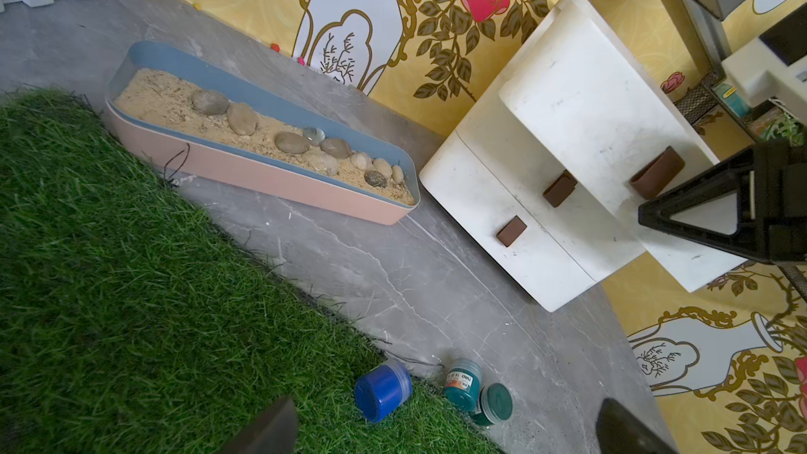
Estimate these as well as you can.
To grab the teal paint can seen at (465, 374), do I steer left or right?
right
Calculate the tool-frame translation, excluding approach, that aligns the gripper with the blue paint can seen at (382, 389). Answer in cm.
left: 4.4 and down: 10.7
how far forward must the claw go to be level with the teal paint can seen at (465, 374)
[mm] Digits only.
147
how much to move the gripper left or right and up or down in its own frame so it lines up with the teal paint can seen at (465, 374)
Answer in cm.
right: 2.3 and down: 15.1
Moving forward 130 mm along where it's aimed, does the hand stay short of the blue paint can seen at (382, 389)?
no
